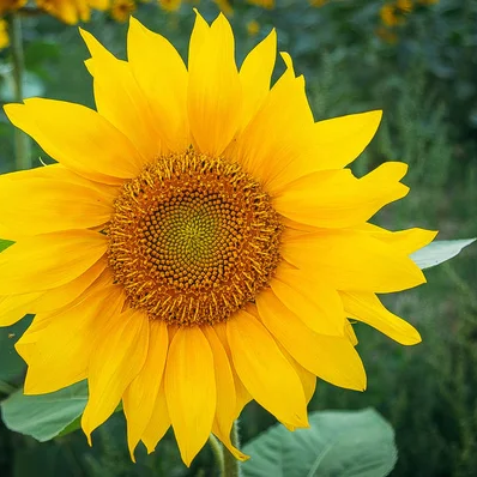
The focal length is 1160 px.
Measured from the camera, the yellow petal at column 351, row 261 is 0.513m away.
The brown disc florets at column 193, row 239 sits 0.565m from the camera.
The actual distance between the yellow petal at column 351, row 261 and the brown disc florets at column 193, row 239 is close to 0.087m.
